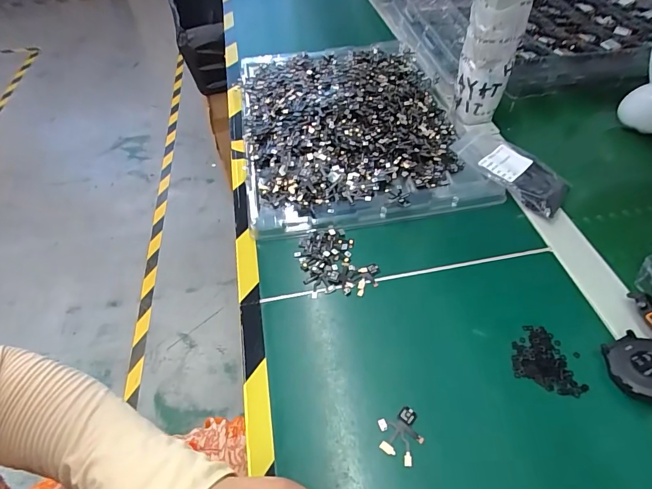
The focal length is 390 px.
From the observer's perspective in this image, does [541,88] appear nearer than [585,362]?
No

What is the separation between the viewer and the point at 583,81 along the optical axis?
1.871 feet

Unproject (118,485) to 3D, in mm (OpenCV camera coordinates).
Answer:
(-127, 148, 238)

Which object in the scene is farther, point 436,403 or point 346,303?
point 346,303

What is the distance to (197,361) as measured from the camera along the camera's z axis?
1107 mm

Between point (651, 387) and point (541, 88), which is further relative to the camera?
point (541, 88)

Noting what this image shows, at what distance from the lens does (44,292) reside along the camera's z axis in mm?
1282

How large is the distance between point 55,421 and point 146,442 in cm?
7.1

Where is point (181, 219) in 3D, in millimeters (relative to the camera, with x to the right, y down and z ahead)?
(-569, -99, 1521)

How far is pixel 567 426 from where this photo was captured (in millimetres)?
277

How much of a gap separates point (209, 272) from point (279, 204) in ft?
3.14

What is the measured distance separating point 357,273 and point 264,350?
110 mm

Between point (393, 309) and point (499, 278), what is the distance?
0.10 meters

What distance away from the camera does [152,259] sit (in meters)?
1.34

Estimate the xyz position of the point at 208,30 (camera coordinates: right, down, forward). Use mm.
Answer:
(-333, -609, 1101)

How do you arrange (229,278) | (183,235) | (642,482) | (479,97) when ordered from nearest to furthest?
(642,482) < (479,97) < (229,278) < (183,235)

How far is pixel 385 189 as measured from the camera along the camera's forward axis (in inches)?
16.61

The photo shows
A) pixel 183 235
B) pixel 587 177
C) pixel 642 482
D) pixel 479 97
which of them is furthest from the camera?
pixel 183 235

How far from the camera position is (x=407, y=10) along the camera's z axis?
70.4 centimetres

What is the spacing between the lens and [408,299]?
0.35m

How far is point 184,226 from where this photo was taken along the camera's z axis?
1.49 m

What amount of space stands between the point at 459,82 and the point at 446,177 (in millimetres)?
150

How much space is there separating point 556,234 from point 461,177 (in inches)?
4.46
